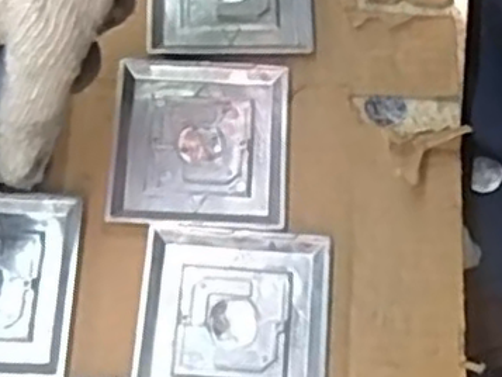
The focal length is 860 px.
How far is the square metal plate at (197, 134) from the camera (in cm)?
44.5
